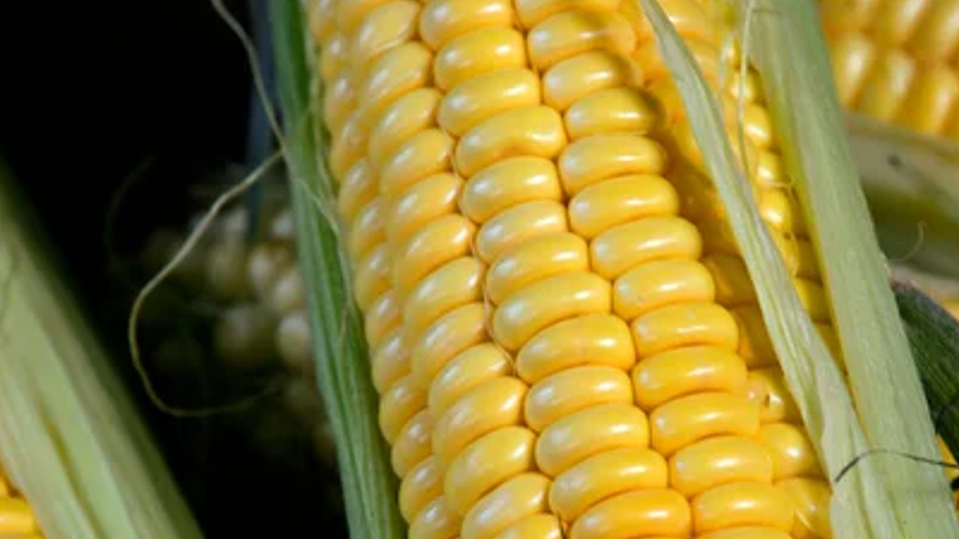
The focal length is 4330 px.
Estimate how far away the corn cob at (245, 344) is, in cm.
41.6
